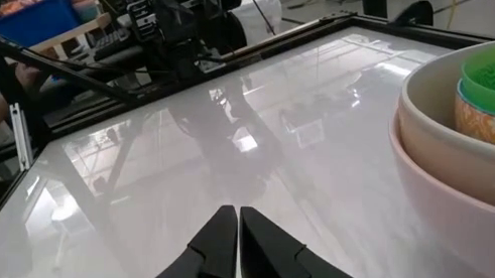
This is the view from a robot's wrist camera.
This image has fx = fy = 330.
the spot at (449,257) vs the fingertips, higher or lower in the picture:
Lower
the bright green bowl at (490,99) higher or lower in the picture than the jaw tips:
Higher
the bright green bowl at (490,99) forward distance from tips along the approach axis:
74 mm
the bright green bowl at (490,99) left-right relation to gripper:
Right
